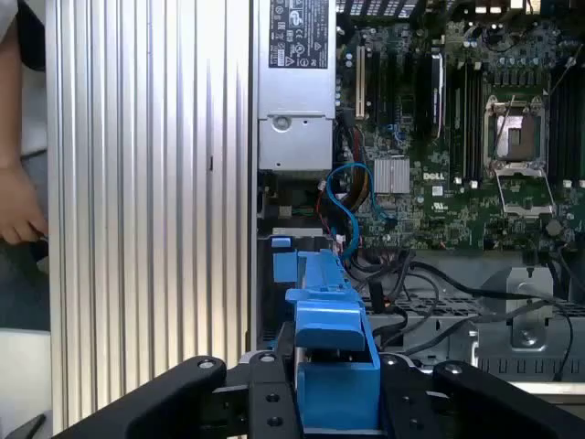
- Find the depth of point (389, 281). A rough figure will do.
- 0.47 meters
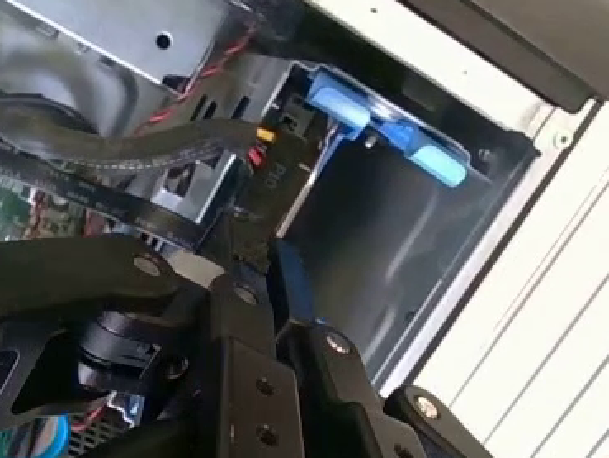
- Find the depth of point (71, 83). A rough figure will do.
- 0.29 meters
